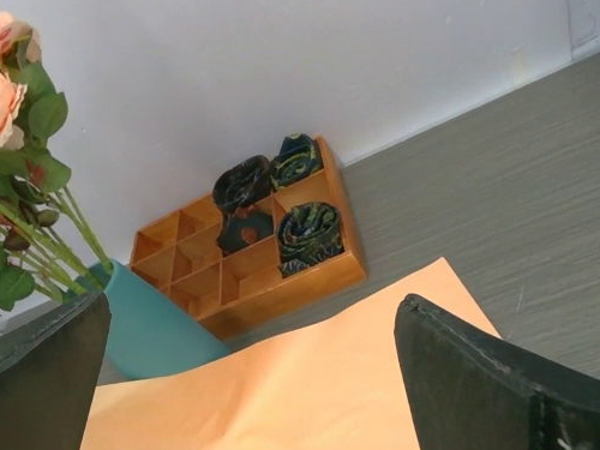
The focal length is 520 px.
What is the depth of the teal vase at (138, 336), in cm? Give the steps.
Physical span ~ 7.9 cm
Edge pixels: (115, 366), (169, 299)
Span in the image = sqrt((169 - 115)**2 + (366 - 299)**2) = 86 px
Distance = focal length * physical span / span in the image = 520 * 7.9 / 86 = 47.8 cm
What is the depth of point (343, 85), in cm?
70.8
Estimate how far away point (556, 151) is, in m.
0.576
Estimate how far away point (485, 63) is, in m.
0.683
